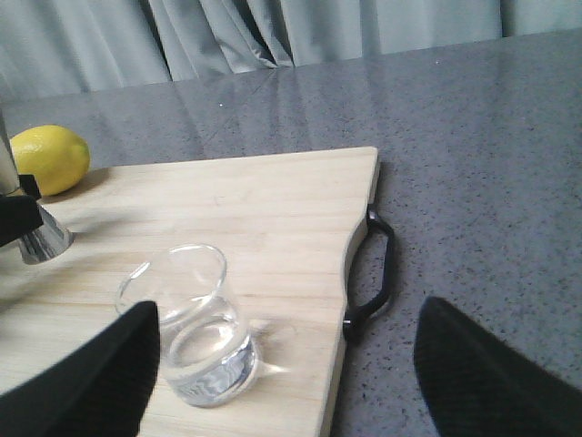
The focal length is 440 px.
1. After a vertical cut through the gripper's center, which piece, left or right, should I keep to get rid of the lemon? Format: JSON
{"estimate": "right"}
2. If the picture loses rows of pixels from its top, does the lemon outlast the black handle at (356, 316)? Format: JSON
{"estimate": "no"}
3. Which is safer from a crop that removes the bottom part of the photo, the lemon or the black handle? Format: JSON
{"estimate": "the lemon"}
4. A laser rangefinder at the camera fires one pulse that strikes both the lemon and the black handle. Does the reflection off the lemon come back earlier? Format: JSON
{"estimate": "no"}
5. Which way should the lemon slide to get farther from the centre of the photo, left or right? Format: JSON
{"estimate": "left"}
